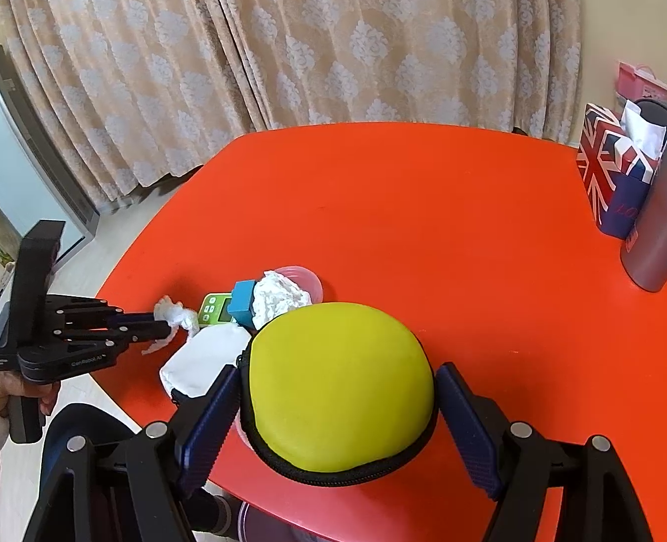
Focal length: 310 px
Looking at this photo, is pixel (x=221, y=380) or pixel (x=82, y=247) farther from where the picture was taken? pixel (x=82, y=247)
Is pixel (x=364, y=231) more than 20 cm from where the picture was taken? yes
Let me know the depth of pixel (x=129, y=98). 104.9 cm
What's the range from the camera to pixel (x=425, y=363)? 11.0 cm
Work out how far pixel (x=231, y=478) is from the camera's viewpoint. 17.6 cm
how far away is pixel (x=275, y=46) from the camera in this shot 93.1 cm
